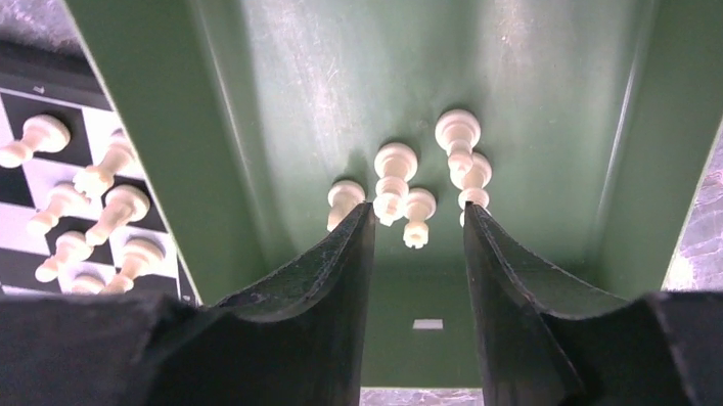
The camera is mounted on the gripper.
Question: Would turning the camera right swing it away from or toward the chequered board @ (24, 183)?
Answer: Away from

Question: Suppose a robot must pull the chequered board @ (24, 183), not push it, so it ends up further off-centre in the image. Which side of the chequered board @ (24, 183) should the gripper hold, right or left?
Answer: Left

